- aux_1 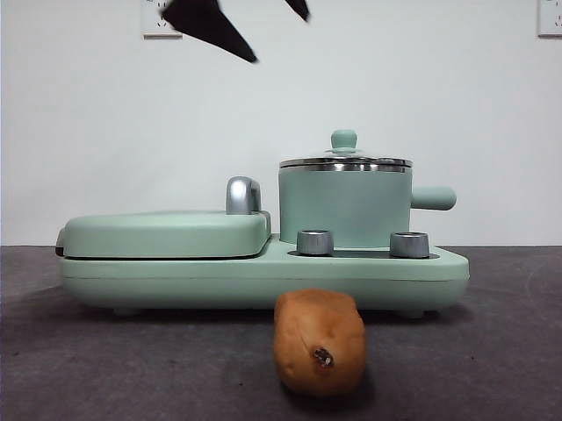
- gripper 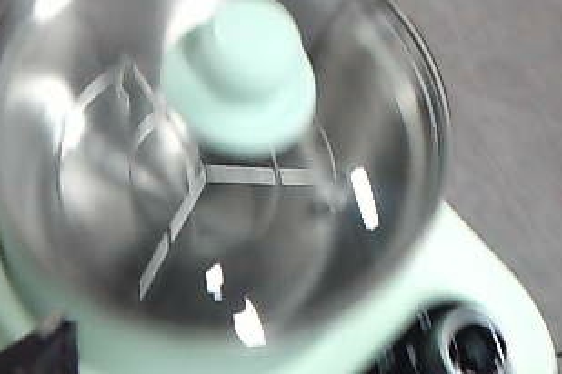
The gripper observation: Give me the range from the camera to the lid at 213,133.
~24.9 cm
